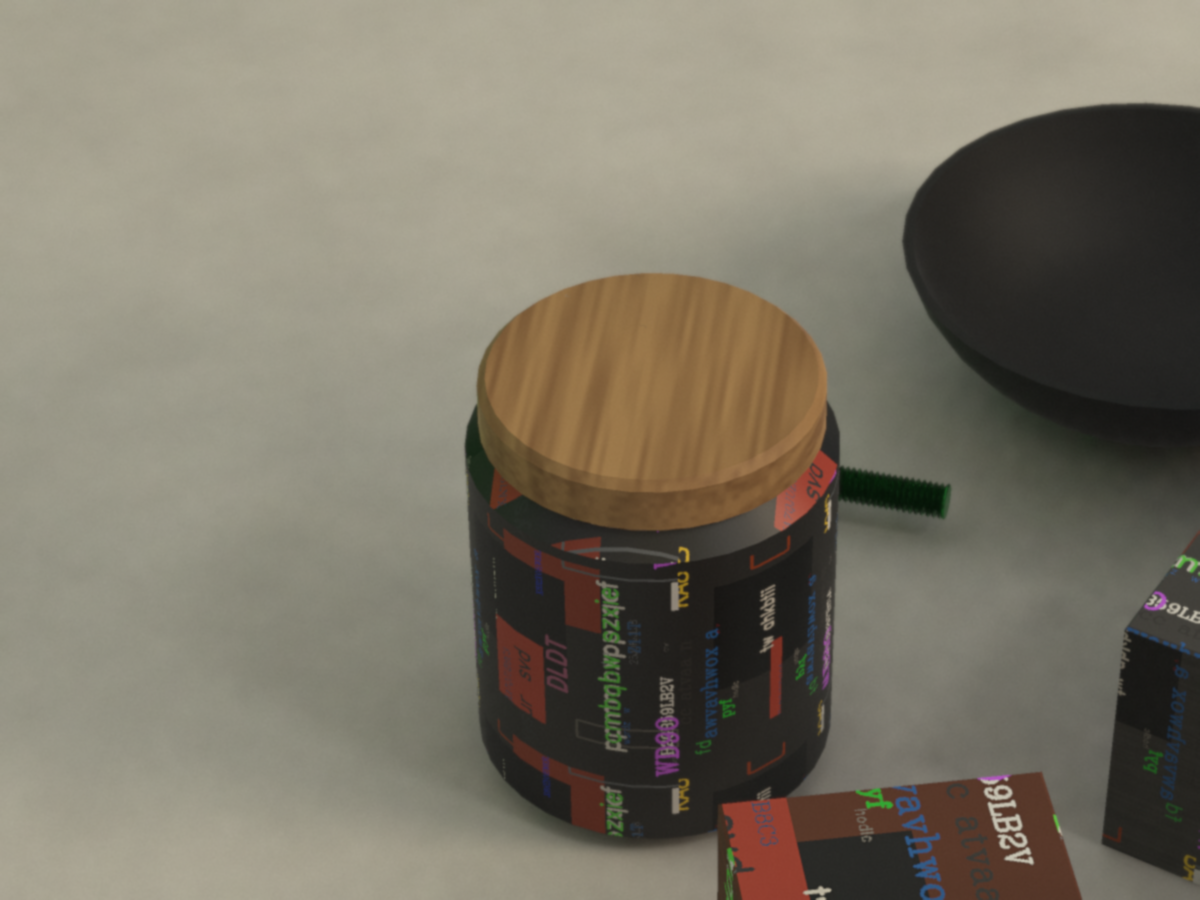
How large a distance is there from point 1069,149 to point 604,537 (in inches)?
11.35

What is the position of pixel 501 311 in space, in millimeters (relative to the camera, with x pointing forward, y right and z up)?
(999, -29, 40)

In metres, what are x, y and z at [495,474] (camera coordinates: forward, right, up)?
(0.789, -0.024, -0.006)

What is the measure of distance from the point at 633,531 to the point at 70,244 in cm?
31.6

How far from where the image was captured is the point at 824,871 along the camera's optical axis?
73.3 cm

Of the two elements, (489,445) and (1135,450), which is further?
(1135,450)

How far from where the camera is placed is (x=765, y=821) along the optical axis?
29.32 inches

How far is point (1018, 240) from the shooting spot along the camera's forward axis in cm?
99.6

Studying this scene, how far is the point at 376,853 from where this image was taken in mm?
832

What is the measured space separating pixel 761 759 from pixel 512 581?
0.256 ft

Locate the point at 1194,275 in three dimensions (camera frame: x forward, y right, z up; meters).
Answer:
(0.998, 0.172, 0.051)

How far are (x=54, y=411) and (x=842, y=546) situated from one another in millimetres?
226

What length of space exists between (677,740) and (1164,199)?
28.5 cm

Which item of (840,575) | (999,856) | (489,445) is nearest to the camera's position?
(999,856)

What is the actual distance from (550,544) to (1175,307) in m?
0.283

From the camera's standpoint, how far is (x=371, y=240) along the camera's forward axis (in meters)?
1.027

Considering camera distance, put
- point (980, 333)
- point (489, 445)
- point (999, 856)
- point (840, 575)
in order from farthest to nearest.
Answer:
1. point (980, 333)
2. point (840, 575)
3. point (489, 445)
4. point (999, 856)

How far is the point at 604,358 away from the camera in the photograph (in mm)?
796

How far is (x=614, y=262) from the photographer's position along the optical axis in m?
1.016

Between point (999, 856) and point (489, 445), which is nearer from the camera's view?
point (999, 856)

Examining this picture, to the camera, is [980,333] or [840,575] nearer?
[840,575]

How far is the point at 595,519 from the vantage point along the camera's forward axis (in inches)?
30.29

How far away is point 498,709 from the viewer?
829 mm
